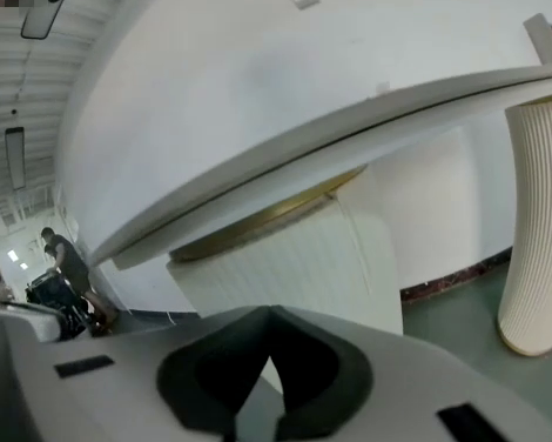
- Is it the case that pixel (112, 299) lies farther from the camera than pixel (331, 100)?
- yes
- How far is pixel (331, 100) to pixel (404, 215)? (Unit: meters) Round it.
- ~0.49 metres
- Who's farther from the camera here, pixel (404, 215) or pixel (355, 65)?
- pixel (404, 215)
